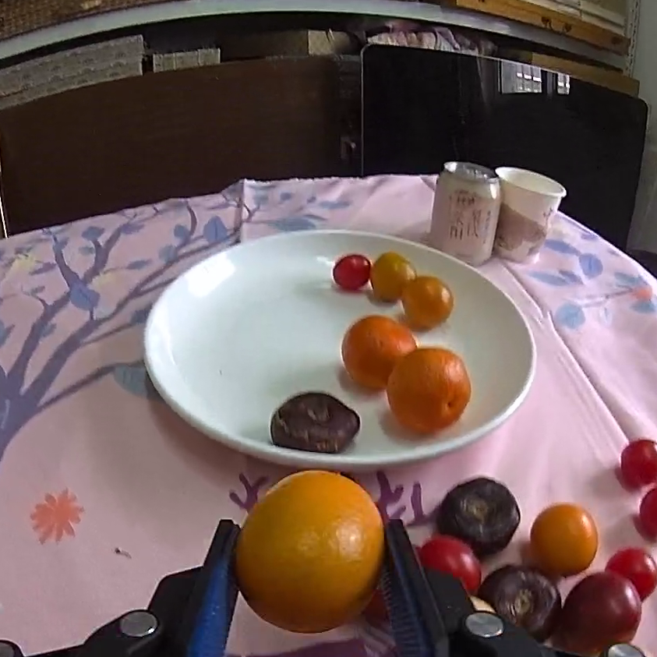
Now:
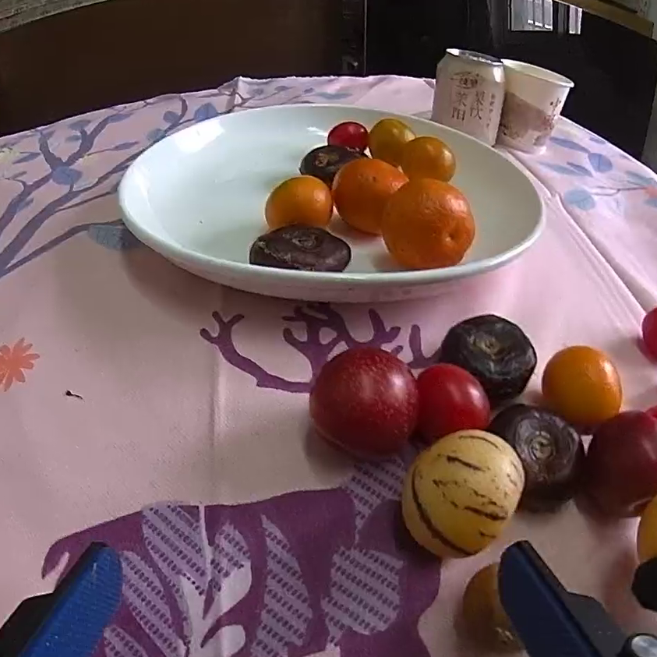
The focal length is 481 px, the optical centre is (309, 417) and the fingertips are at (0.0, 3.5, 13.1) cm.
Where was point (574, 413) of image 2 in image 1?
[555, 565]
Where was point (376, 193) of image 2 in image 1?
[382, 357]
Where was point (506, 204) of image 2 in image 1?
[500, 349]
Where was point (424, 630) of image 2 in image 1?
out of view
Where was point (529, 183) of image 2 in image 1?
[522, 321]
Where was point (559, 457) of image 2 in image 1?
[535, 613]
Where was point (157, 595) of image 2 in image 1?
out of view
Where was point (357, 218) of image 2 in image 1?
[364, 376]
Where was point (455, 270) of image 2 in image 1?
[453, 444]
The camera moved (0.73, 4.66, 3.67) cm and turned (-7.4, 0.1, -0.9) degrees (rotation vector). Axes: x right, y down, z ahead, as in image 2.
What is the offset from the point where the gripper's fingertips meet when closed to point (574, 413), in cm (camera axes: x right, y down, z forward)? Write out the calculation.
Same point in image 1: (555, 565)
Lens distortion: too large to triangulate
Depth by eye: about 16.9 cm
Right of the camera: about 10.5 cm
Down from the camera: about -0.1 cm
Offset = (right, down, depth) - fingertips = (10.5, -0.1, 16.9) - (0.0, 3.5, 13.1) = (10.5, -3.6, 3.8) cm
Between the fingers? no
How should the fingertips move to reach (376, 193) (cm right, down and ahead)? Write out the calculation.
Same point in image 1: (382, 357)
Lens distortion: too large to triangulate
Depth by eye: about 22.6 cm
Right of the camera: about 3.5 cm
Down from the camera: about -11.5 cm
Offset = (right, down, depth) - fingertips = (3.5, -11.5, 22.6) - (0.0, 3.5, 13.1) = (3.5, -15.0, 9.5) cm
Between the fingers? no
